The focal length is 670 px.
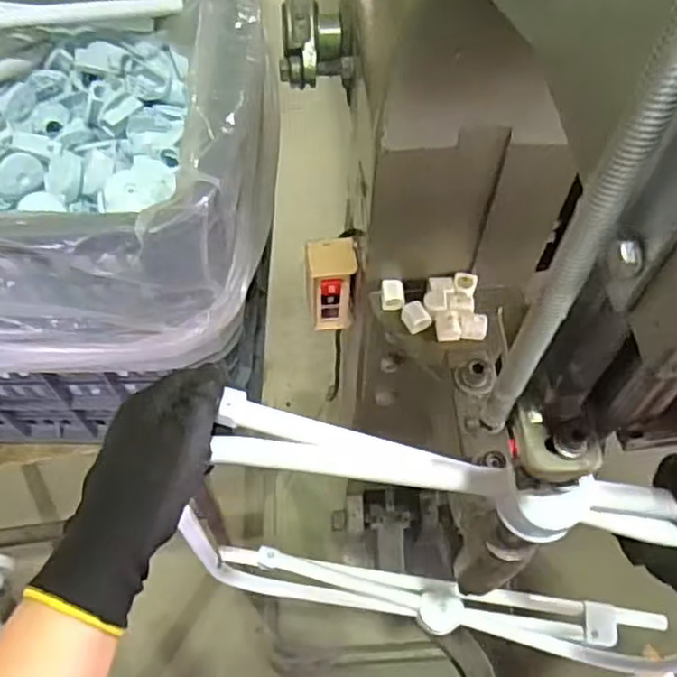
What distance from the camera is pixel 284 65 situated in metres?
0.619

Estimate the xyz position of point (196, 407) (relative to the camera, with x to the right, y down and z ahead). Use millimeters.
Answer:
(-80, 39, 376)

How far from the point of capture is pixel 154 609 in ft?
4.445

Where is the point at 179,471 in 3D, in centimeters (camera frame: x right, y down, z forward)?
(-8.4, 7.1, 35.6)

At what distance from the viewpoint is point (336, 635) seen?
4.177 ft

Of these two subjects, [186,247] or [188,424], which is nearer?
[188,424]

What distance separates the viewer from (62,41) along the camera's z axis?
71.0 centimetres

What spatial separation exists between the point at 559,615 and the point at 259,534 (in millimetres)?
749

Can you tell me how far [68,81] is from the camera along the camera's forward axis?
72.7cm

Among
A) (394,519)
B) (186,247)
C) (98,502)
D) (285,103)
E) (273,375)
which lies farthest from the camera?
(273,375)

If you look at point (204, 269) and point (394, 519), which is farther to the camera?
point (394, 519)

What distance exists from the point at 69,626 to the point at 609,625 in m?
0.642

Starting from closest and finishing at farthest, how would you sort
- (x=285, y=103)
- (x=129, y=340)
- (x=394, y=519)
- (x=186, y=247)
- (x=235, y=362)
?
(x=186, y=247)
(x=129, y=340)
(x=235, y=362)
(x=394, y=519)
(x=285, y=103)

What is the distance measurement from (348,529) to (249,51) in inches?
35.39

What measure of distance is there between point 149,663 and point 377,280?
1.073m

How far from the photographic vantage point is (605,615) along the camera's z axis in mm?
760

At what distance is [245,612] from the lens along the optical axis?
4.366ft

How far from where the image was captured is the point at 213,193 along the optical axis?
0.465 m

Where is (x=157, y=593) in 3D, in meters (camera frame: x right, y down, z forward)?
(-0.366, 0.516, 1.360)

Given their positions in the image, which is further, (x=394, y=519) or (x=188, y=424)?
(x=394, y=519)

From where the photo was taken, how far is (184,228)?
46.8cm

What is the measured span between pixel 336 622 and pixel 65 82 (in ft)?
3.363

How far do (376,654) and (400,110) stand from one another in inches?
43.41
